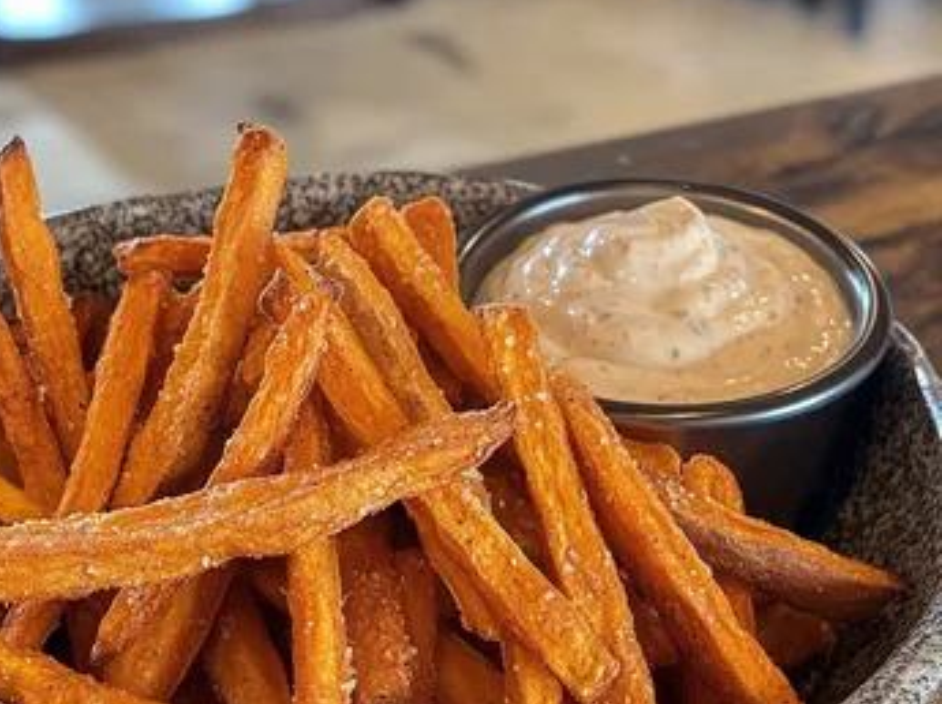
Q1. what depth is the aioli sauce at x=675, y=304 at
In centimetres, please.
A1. 42.9 cm

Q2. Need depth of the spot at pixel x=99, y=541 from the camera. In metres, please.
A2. 0.325 m

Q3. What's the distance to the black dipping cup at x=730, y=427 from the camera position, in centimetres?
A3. 40.0 cm

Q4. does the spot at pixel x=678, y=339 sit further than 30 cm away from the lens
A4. Yes

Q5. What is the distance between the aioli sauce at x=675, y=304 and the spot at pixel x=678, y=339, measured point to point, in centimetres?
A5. 0.6 cm

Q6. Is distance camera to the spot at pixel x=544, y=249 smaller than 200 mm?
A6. No

